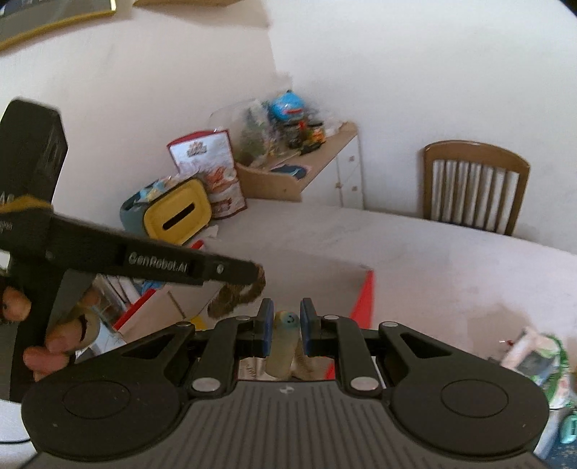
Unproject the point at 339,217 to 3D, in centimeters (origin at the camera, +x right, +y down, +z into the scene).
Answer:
(12.2, -5.1, 59.2)

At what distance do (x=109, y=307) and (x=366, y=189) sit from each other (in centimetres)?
116.2

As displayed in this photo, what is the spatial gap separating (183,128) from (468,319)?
2.807 feet

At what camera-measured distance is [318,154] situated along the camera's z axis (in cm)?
88.5

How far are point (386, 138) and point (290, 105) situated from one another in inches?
17.00

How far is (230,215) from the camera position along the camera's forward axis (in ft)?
2.280

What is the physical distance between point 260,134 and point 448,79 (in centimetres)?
76.1

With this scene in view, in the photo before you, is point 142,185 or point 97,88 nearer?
point 97,88

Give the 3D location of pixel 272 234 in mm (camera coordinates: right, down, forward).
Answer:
(-28, -14, 592)

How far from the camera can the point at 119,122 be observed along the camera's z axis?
1.837 ft

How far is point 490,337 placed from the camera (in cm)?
28.0

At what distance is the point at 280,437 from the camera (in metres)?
0.040

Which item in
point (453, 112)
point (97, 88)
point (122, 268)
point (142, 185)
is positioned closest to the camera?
point (122, 268)

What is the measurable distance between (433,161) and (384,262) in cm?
66.1

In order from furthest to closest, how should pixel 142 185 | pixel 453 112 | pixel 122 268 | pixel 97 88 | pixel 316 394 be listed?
pixel 453 112, pixel 142 185, pixel 97 88, pixel 122 268, pixel 316 394

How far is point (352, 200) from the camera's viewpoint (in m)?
1.112

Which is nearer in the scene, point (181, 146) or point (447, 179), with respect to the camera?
point (181, 146)

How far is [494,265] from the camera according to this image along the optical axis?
37.4 centimetres

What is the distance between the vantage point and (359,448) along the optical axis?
36mm

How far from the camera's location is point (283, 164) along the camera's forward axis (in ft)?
2.776

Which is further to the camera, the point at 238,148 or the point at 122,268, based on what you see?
the point at 238,148

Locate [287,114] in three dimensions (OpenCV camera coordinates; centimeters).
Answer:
(1.1, -51.9, 102.9)

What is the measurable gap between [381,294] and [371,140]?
894 mm
